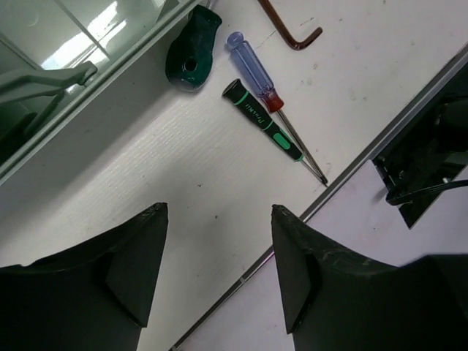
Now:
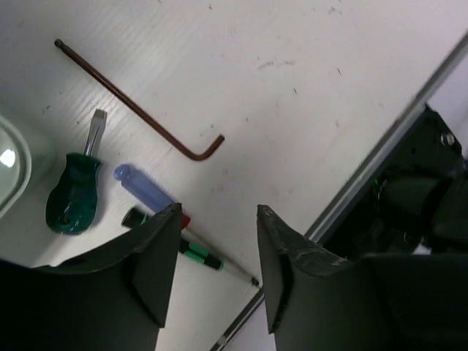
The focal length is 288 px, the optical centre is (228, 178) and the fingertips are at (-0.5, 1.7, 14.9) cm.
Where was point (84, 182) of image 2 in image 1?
[209, 32]
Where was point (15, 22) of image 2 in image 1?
out of view
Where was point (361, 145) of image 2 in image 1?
[428, 68]
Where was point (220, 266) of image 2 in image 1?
[299, 158]
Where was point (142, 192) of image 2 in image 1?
[245, 66]
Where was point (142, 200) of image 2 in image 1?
[244, 75]
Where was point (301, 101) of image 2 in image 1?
[388, 13]
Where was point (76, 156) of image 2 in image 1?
[202, 7]
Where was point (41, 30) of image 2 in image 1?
out of view
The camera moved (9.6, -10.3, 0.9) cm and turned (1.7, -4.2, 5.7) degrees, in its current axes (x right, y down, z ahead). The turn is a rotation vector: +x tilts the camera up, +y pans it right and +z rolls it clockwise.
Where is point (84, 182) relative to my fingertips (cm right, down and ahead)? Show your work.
Same point in image 1: (209, 32)
Lens distortion: small
Corrected for the turn = (209, 32) rotated by (-1.7, 4.2, -5.7) degrees = (217, 45)
Shift in y = 45 - 182 = -137 px
Pixels from centre = 45 - 178 = -133 px
Depth = (focal length * move down - pixels from centre * move ahead) / shift = (288 * (-10.3) - (-133) * 0.9) / (-137) = (-2966.4 - (-119.7)) / (-137) = -2846.7 / (-137) = 20.8 cm
Right of the camera = (x - centre x) * depth / focal length = (84 - 228) * 20.8 / 288 = -10.4 cm
Down from the camera = (y - centre y) * depth / focal length = (182 - 178) * 20.8 / 288 = 0.3 cm
From the fingertips = (right, down, depth) - fingertips = (-10.4, 0.3, 20.8) - (-0.5, 1.7, 14.9) = (-9.9, -1.4, 5.9) cm
Is that point where the fingertips would close? no
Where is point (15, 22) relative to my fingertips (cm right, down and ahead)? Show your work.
Same point in image 1: out of view, so can't triangulate
Estimated depth ~ 20.4 cm
Right of the camera ~ -15.3 cm
Down from the camera ~ -11.2 cm
From the fingertips = (right, down, depth) - fingertips = (-15.3, -11.2, 20.4) - (-0.5, 1.7, 14.9) = (-14.8, -12.9, 5.5) cm
Is that point where the fingertips would close? no
